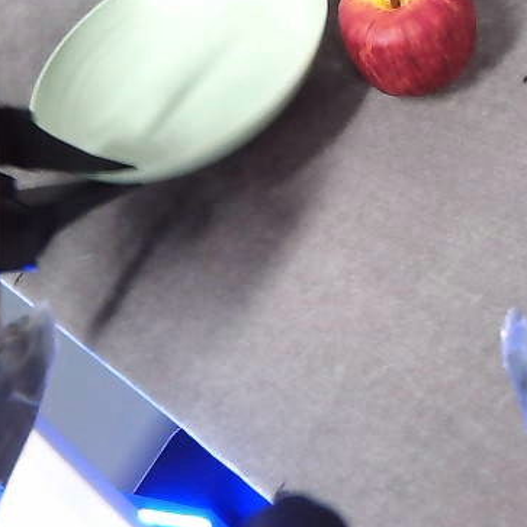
In the plane at right angles to the fingers, the tool must move to align with the apple at (407, 10) by 61 millimetres to the right and 43 millimetres up.
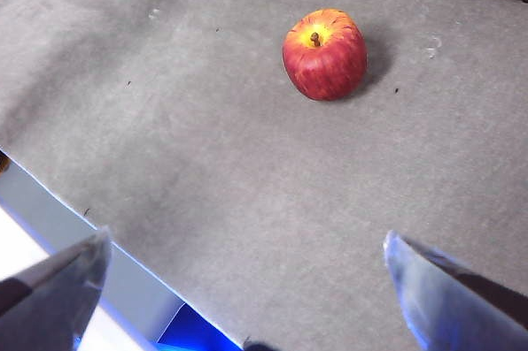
In the plane at right angles to the fingers, the tool must move to align with the apple at (324, 50) by 59 millimetres to the right and 42 millimetres up.
